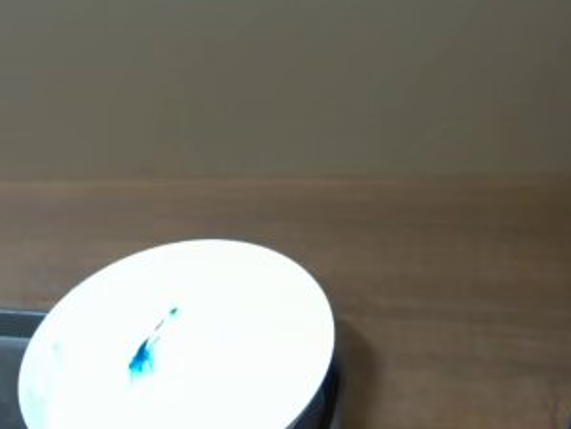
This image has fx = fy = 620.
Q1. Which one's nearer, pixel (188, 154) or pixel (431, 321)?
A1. Pixel (431, 321)

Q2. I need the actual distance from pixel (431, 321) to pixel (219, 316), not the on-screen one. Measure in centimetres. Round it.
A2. Approx. 14 cm

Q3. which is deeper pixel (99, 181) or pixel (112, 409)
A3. Pixel (99, 181)

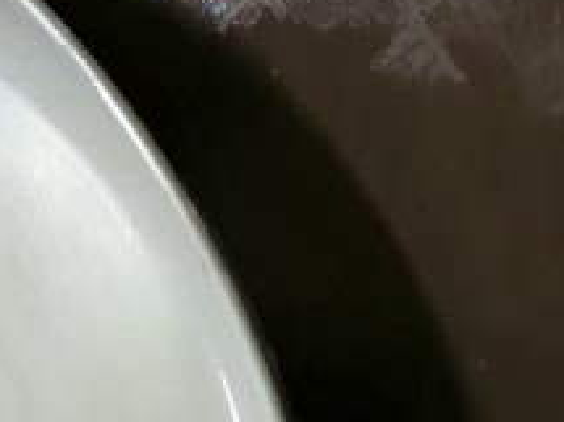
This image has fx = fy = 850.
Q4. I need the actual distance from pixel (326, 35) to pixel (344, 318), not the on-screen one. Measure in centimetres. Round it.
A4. Approx. 3 cm

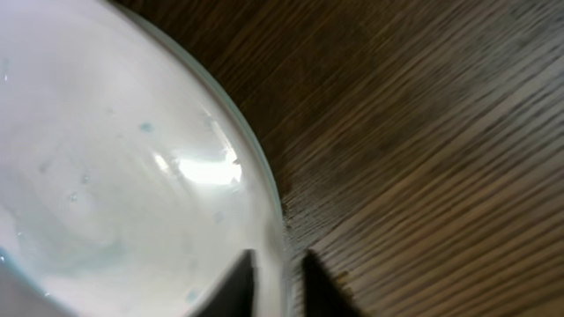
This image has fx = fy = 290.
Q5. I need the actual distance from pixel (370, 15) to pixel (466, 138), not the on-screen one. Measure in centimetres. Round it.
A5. Approx. 6 cm

